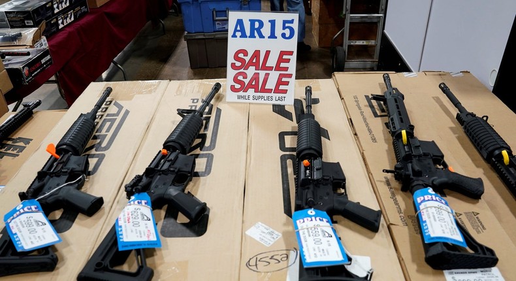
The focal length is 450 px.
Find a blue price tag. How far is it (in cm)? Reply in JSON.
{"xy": [436, 218], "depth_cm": 92.5}
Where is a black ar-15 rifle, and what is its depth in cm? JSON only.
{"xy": [433, 176], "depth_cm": 105.7}
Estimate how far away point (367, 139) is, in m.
1.244
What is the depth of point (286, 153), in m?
1.214
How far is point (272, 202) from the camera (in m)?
1.061
